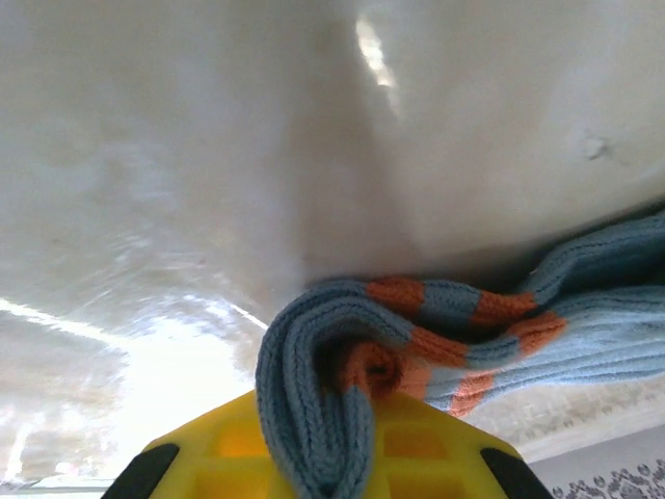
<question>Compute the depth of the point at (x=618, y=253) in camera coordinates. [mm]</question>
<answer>77 mm</answer>
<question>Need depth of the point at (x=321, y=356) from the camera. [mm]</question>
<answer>72 mm</answer>
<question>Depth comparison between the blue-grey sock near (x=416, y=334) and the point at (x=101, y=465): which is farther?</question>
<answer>the point at (x=101, y=465)</answer>
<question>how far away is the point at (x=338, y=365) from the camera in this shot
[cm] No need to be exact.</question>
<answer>7 cm</answer>
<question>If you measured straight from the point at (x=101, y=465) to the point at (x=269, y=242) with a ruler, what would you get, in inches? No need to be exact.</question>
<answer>5 in</answer>
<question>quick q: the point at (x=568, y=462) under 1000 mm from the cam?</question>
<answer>yes</answer>
